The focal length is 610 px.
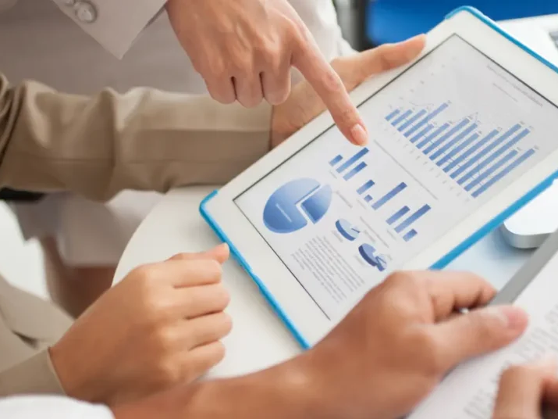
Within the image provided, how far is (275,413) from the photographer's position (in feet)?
1.23

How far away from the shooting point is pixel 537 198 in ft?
1.61

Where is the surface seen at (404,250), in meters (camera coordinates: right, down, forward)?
(0.09, 0.03, 0.44)

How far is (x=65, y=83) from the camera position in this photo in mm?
809

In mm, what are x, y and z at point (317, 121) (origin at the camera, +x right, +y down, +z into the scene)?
(35, -79, 549)

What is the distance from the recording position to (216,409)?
40 centimetres

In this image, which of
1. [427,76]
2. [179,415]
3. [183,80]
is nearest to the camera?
[179,415]

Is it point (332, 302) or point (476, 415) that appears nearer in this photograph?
point (476, 415)

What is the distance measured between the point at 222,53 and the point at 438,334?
1.06 feet

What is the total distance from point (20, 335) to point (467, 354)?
54cm

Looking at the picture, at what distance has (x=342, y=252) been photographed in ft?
1.51

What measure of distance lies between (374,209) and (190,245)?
0.17 meters

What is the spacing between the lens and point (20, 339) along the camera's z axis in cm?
68

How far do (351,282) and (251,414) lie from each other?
119 mm

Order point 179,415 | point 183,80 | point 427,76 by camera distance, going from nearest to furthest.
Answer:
point 179,415 < point 427,76 < point 183,80

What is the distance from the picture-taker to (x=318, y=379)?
366mm

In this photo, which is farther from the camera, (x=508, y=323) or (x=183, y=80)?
(x=183, y=80)

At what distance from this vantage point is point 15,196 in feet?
2.50

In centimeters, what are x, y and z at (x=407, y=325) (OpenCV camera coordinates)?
(7, 7, 34)

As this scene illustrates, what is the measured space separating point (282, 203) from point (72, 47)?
0.43 metres

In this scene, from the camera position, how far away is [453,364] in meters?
0.33

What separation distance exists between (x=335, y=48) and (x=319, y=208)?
377mm

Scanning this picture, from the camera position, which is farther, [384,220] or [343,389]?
[384,220]
